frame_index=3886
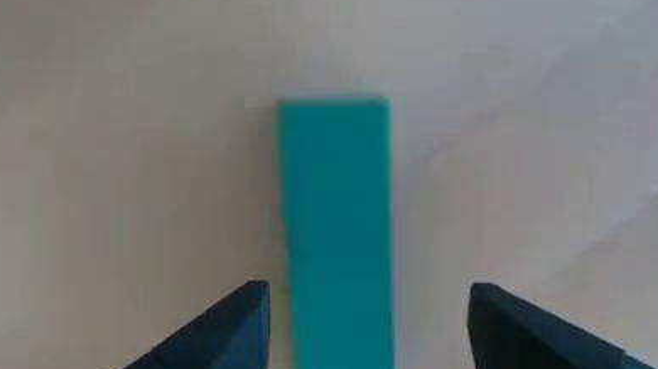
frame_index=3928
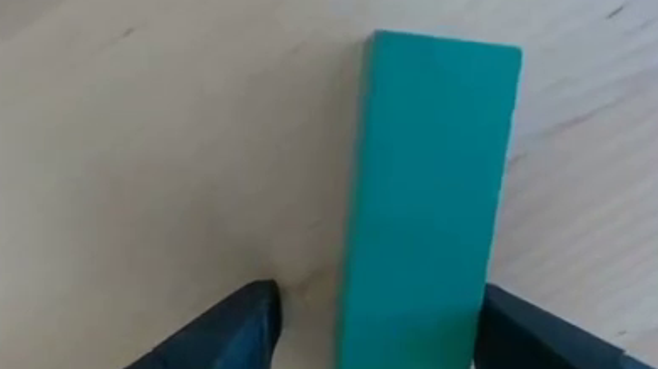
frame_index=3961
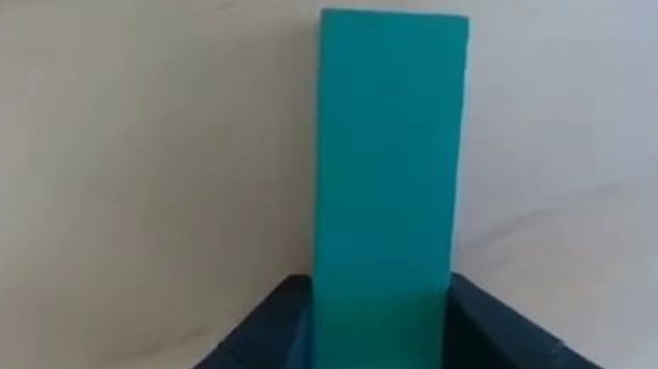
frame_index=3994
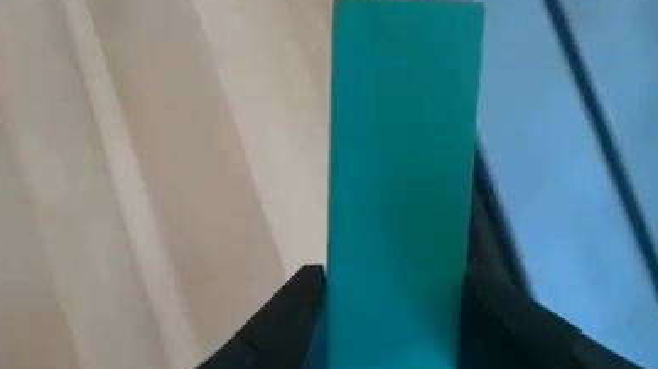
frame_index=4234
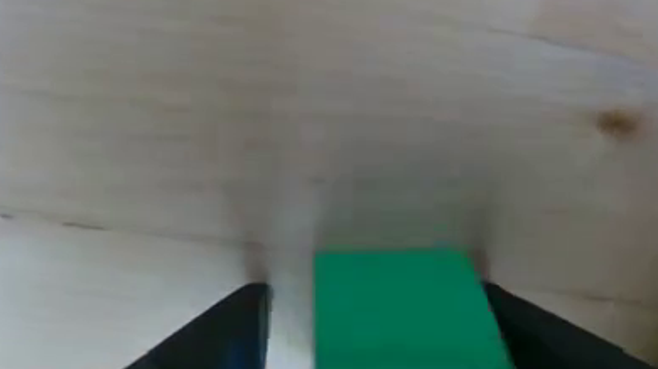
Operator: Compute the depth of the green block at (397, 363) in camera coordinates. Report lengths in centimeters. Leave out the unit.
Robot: 8.1
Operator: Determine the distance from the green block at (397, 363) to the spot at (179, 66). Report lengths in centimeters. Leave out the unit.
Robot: 5.8
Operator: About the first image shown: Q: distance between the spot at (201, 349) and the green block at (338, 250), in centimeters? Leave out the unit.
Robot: 6.8
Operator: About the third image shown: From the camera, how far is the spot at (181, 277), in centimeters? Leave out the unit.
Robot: 10.2
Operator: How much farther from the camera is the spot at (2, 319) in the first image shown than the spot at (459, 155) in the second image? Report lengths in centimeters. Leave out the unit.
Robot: 4.6
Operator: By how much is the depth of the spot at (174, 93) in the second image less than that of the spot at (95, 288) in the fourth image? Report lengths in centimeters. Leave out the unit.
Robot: 12.3
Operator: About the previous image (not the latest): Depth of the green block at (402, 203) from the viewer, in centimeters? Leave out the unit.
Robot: 9.3
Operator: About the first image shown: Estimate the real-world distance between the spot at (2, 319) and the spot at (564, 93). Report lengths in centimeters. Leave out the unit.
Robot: 15.5
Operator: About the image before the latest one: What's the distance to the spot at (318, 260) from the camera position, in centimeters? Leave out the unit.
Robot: 26.2
